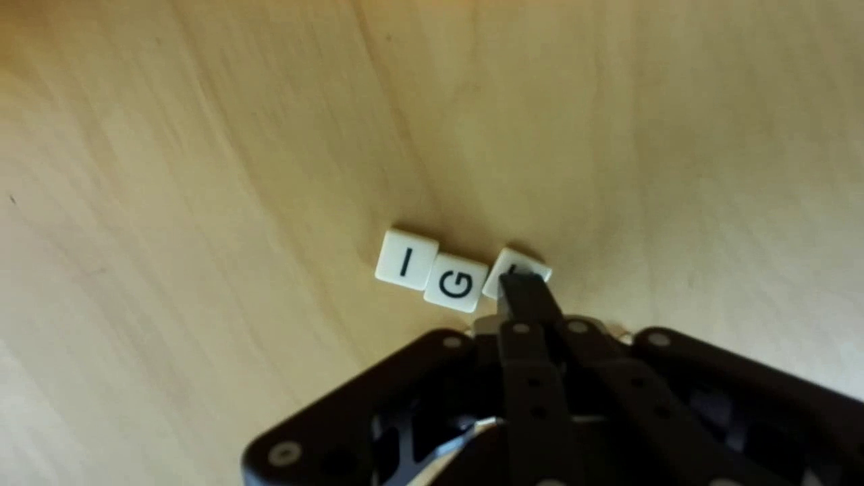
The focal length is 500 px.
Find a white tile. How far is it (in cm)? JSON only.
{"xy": [409, 250], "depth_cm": 16.9}
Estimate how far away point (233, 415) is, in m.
0.202
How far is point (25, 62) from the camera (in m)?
0.157
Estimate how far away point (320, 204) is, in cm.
16.9
